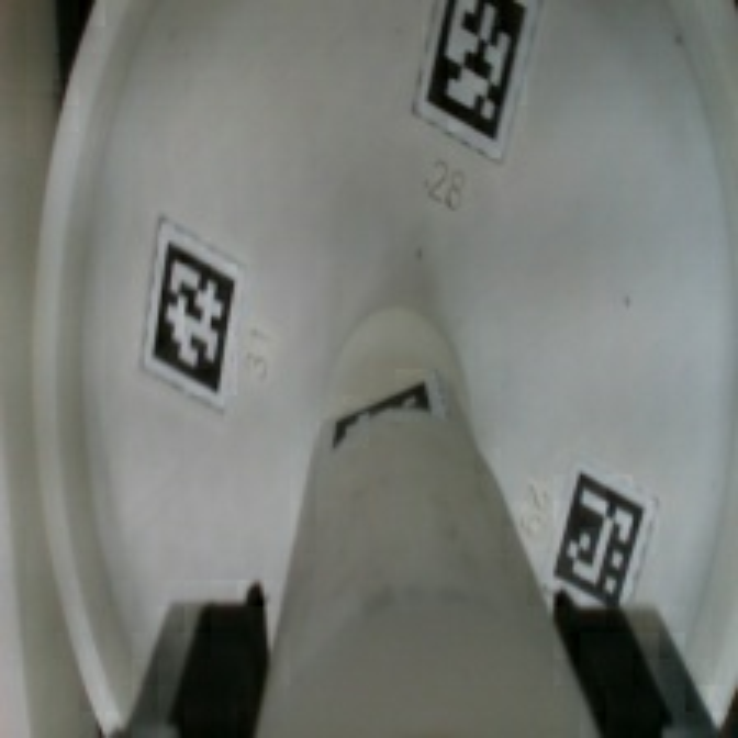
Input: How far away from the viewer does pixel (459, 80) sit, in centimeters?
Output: 14.0 cm
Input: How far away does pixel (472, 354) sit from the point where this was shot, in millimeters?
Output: 150 mm
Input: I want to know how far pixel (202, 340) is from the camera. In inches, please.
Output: 6.0 in
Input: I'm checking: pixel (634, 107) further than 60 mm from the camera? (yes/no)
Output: Yes
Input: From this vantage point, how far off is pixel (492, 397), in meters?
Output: 0.151 m
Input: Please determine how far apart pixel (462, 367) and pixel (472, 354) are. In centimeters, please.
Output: 0.4 cm
